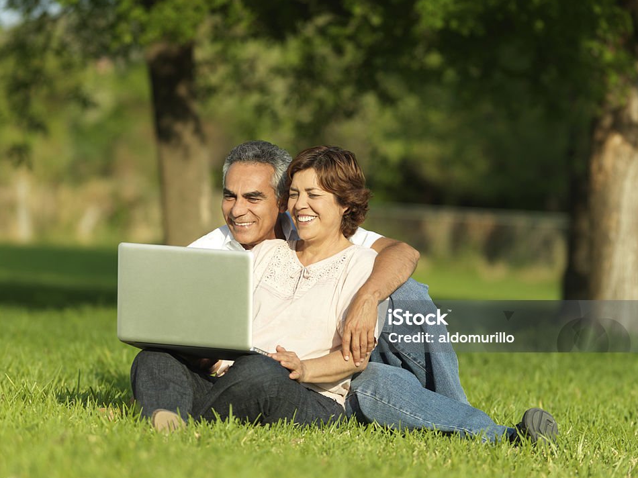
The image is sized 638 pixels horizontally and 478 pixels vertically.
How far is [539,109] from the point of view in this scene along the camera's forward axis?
16.9 meters

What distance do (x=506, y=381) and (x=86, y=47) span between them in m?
8.53

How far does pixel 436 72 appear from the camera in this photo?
13.1 m

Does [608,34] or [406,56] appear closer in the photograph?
[608,34]

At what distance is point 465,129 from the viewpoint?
96.8 ft

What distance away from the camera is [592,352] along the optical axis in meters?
10.6

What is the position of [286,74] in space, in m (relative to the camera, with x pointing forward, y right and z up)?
(14.74, -0.47, 2.36)

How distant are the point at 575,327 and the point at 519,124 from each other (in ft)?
56.6

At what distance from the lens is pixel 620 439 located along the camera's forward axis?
5.29 m

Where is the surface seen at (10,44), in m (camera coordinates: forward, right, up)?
(13.71, -4.13, 2.60)

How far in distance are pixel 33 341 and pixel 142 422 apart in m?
4.33

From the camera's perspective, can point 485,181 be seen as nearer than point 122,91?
Yes

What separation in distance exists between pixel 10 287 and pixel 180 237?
684 centimetres

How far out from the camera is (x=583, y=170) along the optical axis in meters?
14.5

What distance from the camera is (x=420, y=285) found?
16.0ft

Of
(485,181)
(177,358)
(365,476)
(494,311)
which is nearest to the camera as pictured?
(365,476)

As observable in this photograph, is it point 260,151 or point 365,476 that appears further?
point 260,151

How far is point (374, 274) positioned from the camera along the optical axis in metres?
4.61

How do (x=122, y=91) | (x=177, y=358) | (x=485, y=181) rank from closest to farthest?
(x=177, y=358) → (x=485, y=181) → (x=122, y=91)

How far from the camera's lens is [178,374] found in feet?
14.9

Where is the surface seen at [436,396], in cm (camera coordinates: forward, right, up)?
(488, 56, -75)

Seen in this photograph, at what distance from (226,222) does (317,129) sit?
9772 millimetres

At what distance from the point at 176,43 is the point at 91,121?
96.4ft
